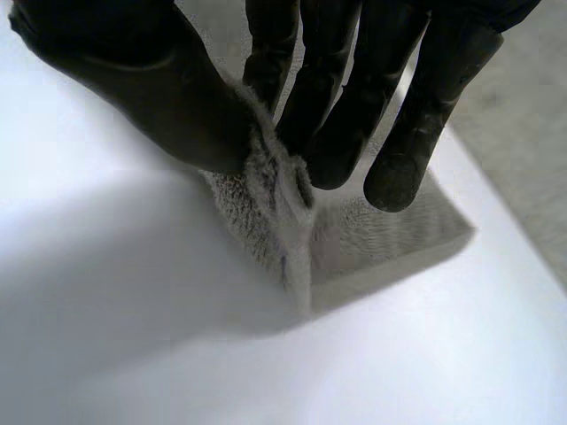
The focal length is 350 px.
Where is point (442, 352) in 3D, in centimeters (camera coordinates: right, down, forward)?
(12.9, 11.4, 27.6)

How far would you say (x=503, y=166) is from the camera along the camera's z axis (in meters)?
0.552

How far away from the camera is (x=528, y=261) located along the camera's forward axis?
1.692 ft

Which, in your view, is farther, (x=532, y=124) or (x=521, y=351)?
(x=532, y=124)

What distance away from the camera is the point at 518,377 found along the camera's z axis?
331 mm

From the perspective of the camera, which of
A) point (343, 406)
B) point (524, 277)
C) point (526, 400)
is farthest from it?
point (524, 277)

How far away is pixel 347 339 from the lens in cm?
22.5

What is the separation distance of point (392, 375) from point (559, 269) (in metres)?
0.468

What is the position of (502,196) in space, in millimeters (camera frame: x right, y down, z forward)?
(361, -22, 562)

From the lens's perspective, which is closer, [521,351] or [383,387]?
[383,387]

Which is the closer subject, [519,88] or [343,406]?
[343,406]

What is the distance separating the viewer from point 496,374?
12.16 inches

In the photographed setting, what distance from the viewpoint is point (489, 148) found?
22.01 inches

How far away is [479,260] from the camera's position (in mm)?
408

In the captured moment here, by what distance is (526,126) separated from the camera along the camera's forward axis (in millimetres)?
521

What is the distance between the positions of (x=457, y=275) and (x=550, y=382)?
15.7 centimetres

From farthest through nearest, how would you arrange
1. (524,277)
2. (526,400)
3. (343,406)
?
1. (524,277)
2. (526,400)
3. (343,406)

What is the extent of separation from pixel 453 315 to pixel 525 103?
15.28 inches

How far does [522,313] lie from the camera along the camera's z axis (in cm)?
40.7

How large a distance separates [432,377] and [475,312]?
0.119 m

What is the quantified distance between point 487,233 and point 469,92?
23.9cm

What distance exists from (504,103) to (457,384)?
451 millimetres

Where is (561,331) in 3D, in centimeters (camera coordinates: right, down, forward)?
(37.4, 16.2, 46.0)
